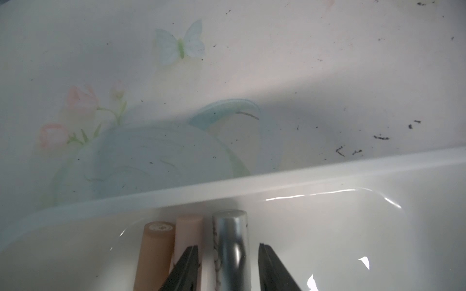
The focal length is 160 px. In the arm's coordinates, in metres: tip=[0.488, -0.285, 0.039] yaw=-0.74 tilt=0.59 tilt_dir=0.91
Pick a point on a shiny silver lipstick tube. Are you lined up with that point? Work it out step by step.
Shiny silver lipstick tube: at (230, 242)
Where the gripper would land: (227, 248)
Gap right in the image ≈ 0.002 m
Gap up in the image ≈ 0.004 m
Image right, in the arm's axes = (cos(yaw), sin(yaw)) = (cos(-0.74), sin(-0.74)) = (0.738, -0.674)
Image up, in the arm's axes = (-sin(yaw), cos(yaw)) = (0.674, 0.738)
Move = gap right * image right + gap up * image up = 0.002 * (0.738, -0.674) + 0.004 * (0.674, 0.738) = (0.004, 0.002) m
New position = tip + move = (0.488, -0.285) + (0.004, 0.002) = (0.492, -0.283) m
Distance to move = sqrt(0.004^2 + 0.002^2) = 0.004 m
Lined up (within 0.02 m)? 0.004 < 0.02, so yes
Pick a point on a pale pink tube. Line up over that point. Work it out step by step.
Pale pink tube: at (187, 232)
Where the gripper would land: (227, 248)
Gap right in the image ≈ -0.026 m
Gap up in the image ≈ 0.005 m
Image right, in the arm's axes = (cos(yaw), sin(yaw)) = (cos(-0.74), sin(-0.74)) = (0.738, -0.674)
Image up, in the arm's axes = (-sin(yaw), cos(yaw)) = (0.674, 0.738)
Move = gap right * image right + gap up * image up = -0.026 * (0.738, -0.674) + 0.005 * (0.674, 0.738) = (-0.016, 0.021) m
New position = tip + move = (0.488, -0.285) + (-0.016, 0.021) = (0.472, -0.264) m
Distance to move = sqrt((-0.016)^2 + 0.021^2) = 0.026 m
Lined up already (within 0.02 m)? 0.026 >= 0.02, so no
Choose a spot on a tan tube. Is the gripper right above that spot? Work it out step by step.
Tan tube: at (153, 252)
Where the gripper would land: (227, 248)
Gap right in the image ≈ -0.048 m
Gap up in the image ≈ -0.007 m
Image right, in the arm's axes = (cos(yaw), sin(yaw)) = (cos(-0.74), sin(-0.74)) = (0.738, -0.674)
Image up, in the arm's axes = (-sin(yaw), cos(yaw)) = (0.674, 0.738)
Move = gap right * image right + gap up * image up = -0.048 * (0.738, -0.674) + (-0.007) * (0.674, 0.738) = (-0.040, 0.027) m
New position = tip + move = (0.488, -0.285) + (-0.040, 0.027) = (0.448, -0.258) m
Distance to move = sqrt((-0.040)^2 + 0.027^2) = 0.048 m
Lined up (within 0.02 m)? 0.048 >= 0.02, so no
